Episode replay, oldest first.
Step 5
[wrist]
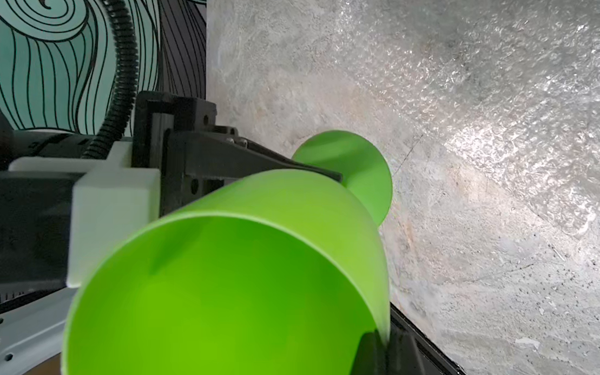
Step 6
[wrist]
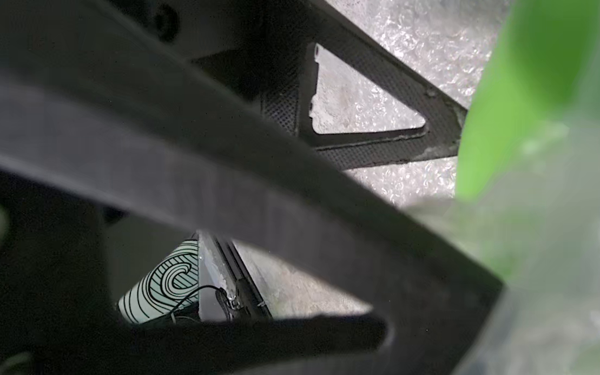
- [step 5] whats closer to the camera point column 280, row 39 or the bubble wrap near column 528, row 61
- the bubble wrap near column 528, row 61
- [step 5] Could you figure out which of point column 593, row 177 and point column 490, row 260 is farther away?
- point column 490, row 260
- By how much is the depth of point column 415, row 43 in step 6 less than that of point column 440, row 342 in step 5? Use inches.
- 7.9 in
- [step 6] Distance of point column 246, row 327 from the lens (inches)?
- 2.5 in
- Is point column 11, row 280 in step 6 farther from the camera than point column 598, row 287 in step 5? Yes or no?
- no
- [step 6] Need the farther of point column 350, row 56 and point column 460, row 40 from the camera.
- point column 460, row 40
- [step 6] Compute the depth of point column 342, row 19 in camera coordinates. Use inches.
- 4.6 in
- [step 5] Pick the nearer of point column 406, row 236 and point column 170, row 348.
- point column 170, row 348
